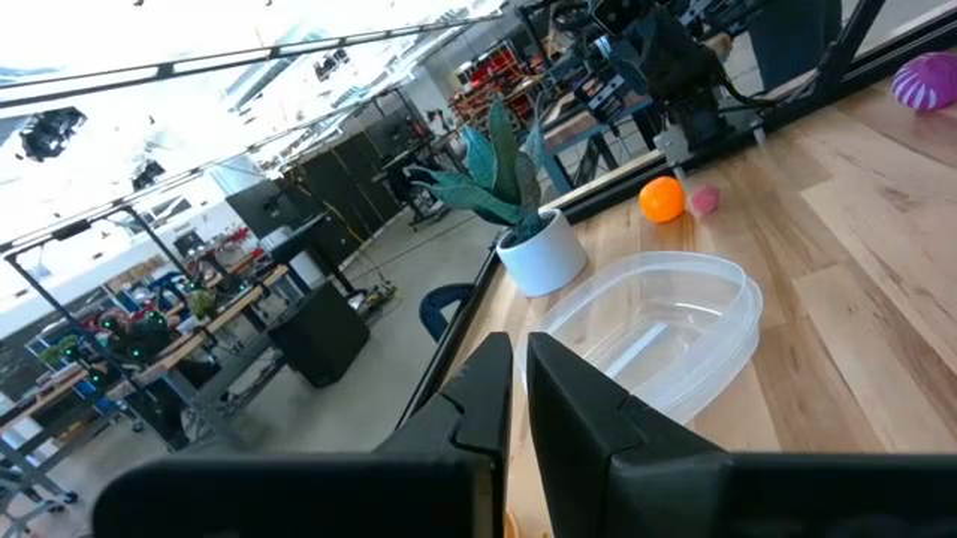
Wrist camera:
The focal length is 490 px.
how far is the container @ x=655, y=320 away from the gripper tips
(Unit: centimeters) About 33.6 cm.
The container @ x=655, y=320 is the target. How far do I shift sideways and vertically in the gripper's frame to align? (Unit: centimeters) Right 13.8 cm, then down 12.4 cm.
